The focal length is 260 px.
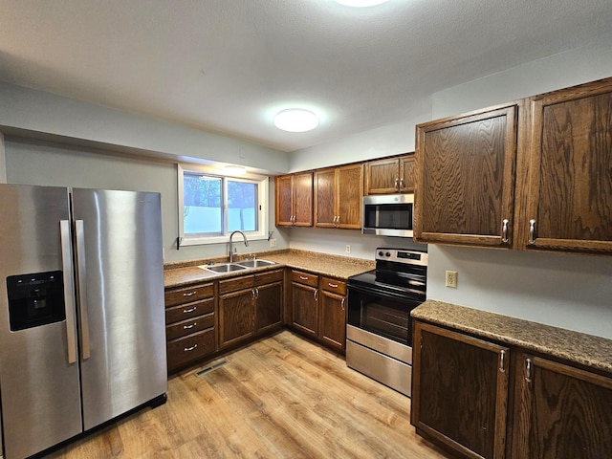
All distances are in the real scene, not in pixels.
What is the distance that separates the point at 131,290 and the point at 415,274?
239 centimetres

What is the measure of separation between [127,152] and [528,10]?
127 inches

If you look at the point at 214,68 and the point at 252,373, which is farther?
the point at 252,373

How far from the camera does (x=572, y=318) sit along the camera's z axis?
61.6 inches

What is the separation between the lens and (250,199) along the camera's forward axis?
4.01 meters

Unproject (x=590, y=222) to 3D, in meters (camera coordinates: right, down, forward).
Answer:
(1.40, -0.04, 1.28)

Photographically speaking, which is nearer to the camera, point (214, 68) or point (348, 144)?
point (214, 68)

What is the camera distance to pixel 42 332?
1604mm

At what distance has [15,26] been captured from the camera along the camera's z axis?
4.29ft

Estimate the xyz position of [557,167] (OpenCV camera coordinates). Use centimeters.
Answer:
(131, -32, 135)

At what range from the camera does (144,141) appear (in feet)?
8.21

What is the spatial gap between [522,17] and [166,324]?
3278 mm

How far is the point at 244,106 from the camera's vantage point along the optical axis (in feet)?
7.49

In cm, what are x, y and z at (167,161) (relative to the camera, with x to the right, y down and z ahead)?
(-160, -79, 302)

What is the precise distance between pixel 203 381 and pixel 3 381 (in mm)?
1351

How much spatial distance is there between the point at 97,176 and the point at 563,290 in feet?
12.7

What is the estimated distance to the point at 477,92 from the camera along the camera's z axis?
6.03 feet

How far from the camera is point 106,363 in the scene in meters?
1.84

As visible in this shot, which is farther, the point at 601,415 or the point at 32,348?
the point at 32,348

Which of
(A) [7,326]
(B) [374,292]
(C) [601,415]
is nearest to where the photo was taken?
(C) [601,415]

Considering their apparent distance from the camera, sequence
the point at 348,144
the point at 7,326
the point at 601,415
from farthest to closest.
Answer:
the point at 348,144
the point at 7,326
the point at 601,415

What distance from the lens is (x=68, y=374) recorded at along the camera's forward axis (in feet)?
5.56

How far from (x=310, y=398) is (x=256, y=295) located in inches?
50.4
